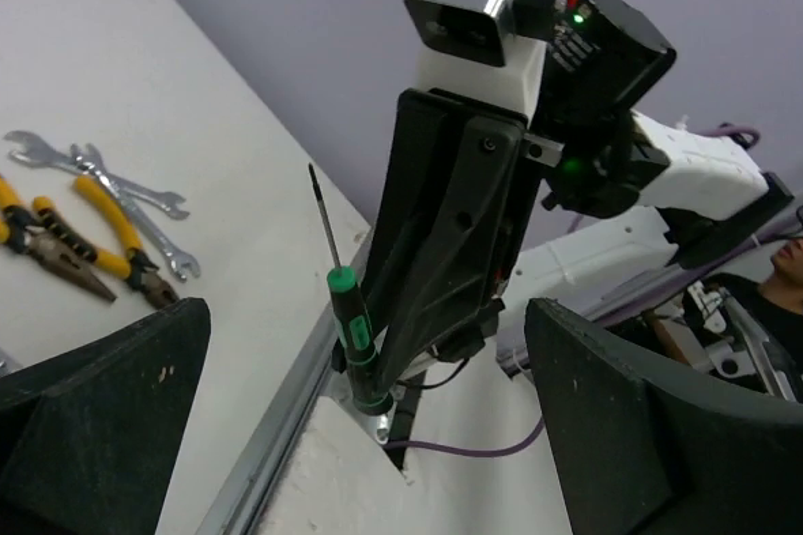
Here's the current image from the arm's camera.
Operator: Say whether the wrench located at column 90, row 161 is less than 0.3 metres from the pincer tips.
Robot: no
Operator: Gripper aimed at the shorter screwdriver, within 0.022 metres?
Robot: no
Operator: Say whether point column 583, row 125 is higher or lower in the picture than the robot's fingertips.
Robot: Point column 583, row 125 is higher in the picture.
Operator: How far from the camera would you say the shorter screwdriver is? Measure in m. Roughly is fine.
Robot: The depth is 0.19 metres.
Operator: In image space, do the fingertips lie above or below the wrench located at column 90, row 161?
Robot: The fingertips appear below the wrench located at column 90, row 161 in the photo.
